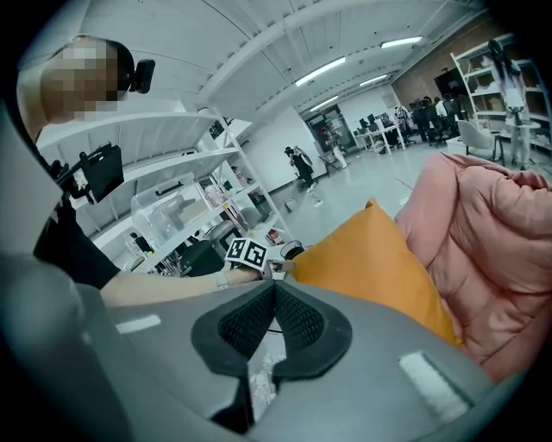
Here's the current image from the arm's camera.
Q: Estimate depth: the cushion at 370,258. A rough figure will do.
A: 0.3 m.
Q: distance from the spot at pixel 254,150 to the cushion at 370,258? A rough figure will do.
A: 5.3 m.
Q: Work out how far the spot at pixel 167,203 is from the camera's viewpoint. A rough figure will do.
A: 0.6 m.
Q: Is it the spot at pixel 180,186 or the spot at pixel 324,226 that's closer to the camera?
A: The spot at pixel 180,186.
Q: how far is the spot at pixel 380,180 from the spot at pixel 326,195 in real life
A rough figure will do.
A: 1.2 m.
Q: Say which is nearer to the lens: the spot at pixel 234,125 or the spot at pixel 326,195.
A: The spot at pixel 326,195.
